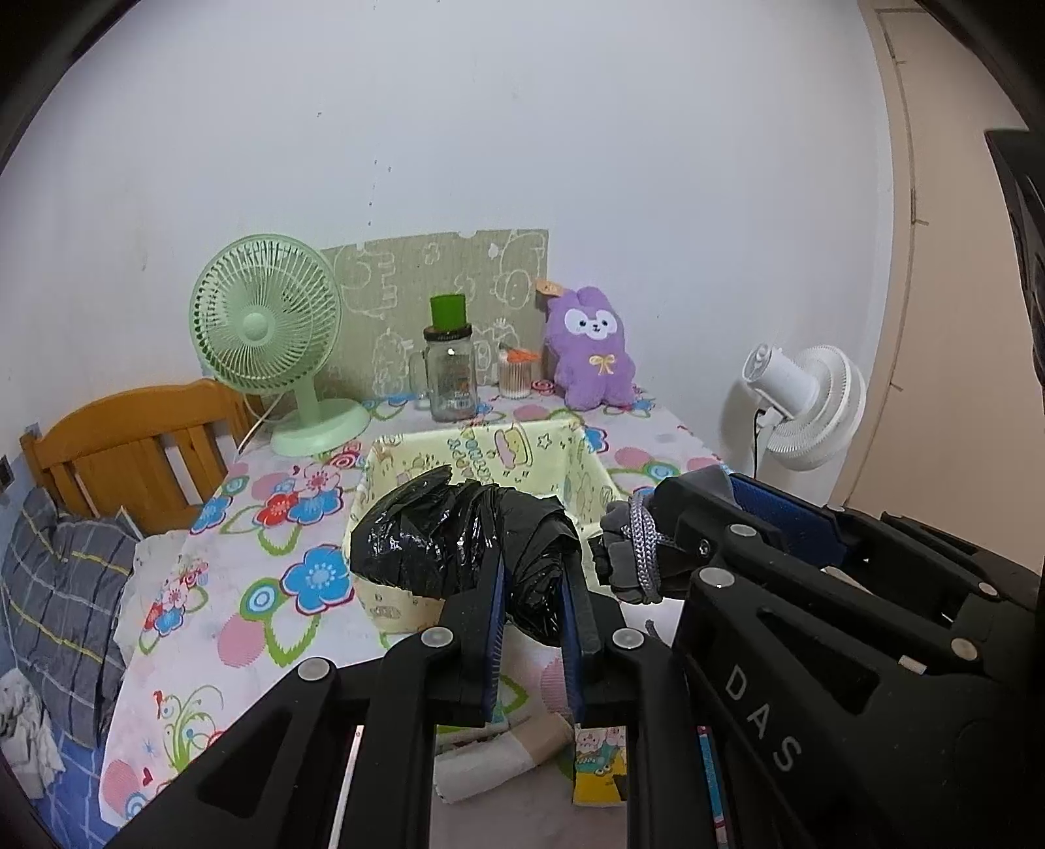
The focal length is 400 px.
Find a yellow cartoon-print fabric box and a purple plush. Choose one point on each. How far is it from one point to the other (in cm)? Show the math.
Yellow cartoon-print fabric box: at (523, 433), depth: about 38.2 cm
Purple plush: at (592, 349), depth: about 62.1 cm
Difference across the image: about 18.4 cm
Depth difference = 62.1 - 38.2 = 23.9 cm
Distance = sqrt(difference across the image^2 + depth difference^2) = sqrt(18.4^2 + 23.9^2) = 30.2 cm
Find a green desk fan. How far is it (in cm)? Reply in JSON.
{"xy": [268, 339], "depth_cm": 40.2}
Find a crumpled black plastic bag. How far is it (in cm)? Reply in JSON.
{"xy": [445, 536], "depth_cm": 13.3}
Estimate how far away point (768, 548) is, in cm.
7.8
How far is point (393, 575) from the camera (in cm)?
13.2
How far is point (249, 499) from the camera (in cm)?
44.2
